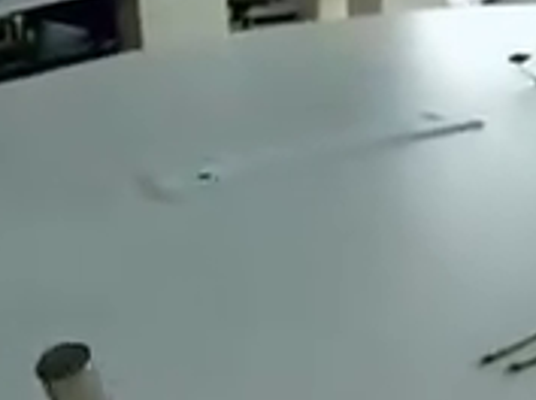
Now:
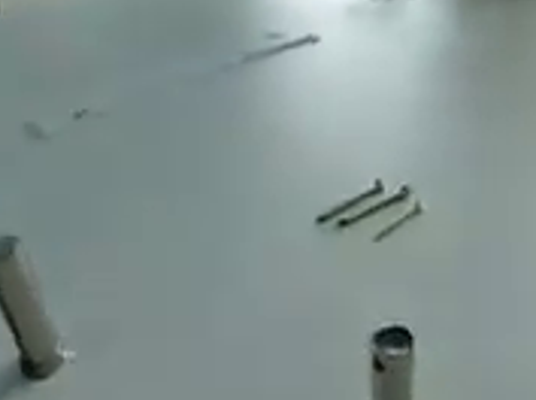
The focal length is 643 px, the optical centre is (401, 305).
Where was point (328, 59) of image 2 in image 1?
[492, 152]
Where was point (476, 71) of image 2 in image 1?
out of view
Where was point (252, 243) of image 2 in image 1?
[396, 381]
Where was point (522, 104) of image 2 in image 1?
out of view
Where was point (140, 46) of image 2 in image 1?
[282, 109]
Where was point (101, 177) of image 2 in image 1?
[220, 260]
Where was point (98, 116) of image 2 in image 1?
[226, 183]
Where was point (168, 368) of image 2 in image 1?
out of view
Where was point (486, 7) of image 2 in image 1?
out of view
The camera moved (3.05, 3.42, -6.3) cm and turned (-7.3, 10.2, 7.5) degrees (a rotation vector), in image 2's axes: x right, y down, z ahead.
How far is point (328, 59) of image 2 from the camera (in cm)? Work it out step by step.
Same point in image 1: (492, 152)
Lens distortion: too large to triangulate
Depth by eye ≈ 55.7 cm
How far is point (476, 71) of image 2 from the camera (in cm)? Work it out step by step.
Same point in image 1: out of view, so can't triangulate
Depth by eye ≈ 54.1 cm
